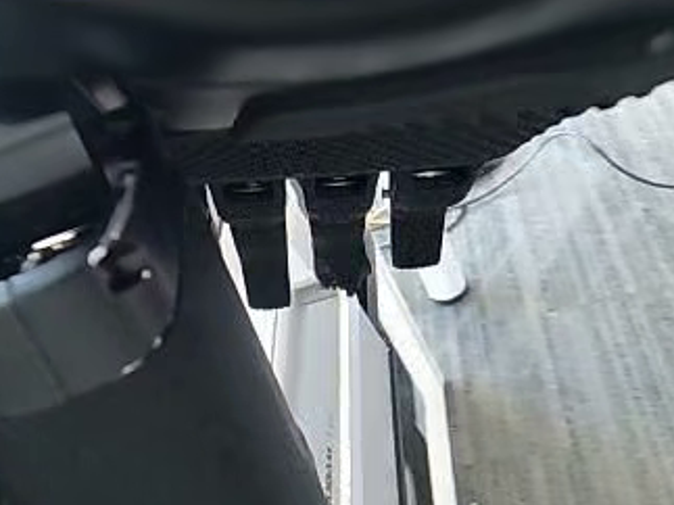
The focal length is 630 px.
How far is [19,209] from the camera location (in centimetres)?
5.7

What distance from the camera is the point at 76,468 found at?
5.9 centimetres

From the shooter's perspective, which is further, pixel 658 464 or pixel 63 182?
pixel 658 464

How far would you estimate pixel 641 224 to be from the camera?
94.5 cm

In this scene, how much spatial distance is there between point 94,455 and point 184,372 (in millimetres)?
12

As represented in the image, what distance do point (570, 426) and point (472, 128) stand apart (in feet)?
2.539

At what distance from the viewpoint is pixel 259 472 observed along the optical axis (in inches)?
2.76

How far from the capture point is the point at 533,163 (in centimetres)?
113.9

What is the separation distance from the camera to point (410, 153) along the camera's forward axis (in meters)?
0.075

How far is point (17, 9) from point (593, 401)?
0.825m

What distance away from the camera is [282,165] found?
7.4 centimetres

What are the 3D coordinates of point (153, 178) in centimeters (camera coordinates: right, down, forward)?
(-1.9, -0.7, 6.3)

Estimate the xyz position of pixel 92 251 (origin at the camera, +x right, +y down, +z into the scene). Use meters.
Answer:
(-0.022, 0.000, 0.054)

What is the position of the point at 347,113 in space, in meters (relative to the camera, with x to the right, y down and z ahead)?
(0.001, -0.013, 0.063)

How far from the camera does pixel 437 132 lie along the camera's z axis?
0.071 metres

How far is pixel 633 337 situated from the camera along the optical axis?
0.821 metres

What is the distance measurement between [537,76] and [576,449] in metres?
0.769

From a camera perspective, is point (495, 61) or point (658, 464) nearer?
point (495, 61)
